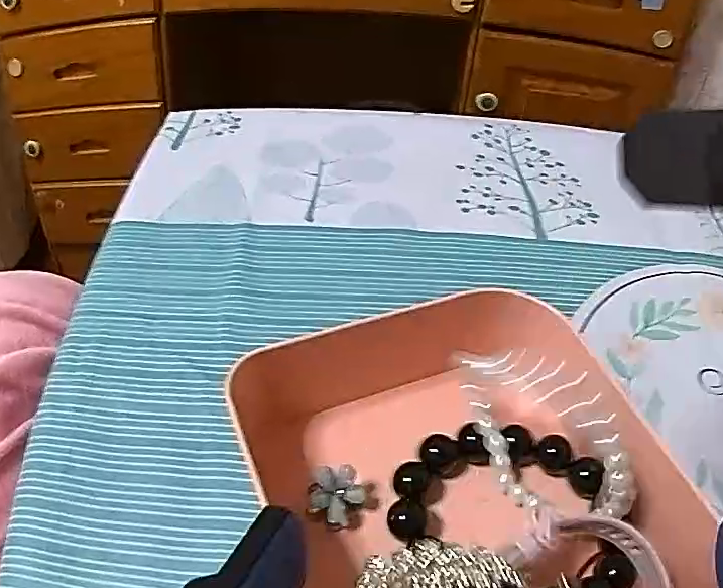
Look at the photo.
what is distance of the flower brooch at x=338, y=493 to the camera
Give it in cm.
20.8
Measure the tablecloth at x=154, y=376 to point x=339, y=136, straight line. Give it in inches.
8.3
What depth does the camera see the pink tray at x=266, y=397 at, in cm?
22.5
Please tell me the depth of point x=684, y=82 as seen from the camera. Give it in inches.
34.4
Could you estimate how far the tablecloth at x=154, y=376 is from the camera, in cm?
26.4
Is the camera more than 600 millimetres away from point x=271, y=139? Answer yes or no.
No.
